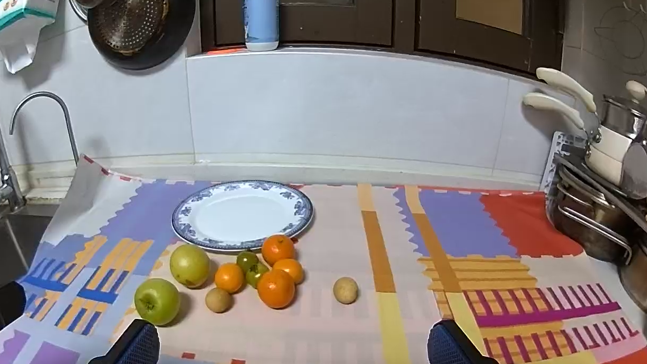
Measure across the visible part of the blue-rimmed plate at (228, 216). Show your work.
True size ≈ 21.9 cm
Edge pixels: (172, 222), (312, 208)
Size in the image = √((312 − 172)² + (222 − 208)²) = 141 px
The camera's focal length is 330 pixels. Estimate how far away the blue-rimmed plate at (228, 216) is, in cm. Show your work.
Distance = focal length × true size ÷ size in the image = 330 × 21.9 ÷ 141 = 51.3 cm
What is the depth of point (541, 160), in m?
0.532
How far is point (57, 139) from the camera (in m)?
0.606
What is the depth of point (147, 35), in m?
0.449
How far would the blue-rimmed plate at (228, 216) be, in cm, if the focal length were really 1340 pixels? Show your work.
Distance = focal length × true size ÷ size in the image = 1340 × 21.9 ÷ 141 = 208.1 cm
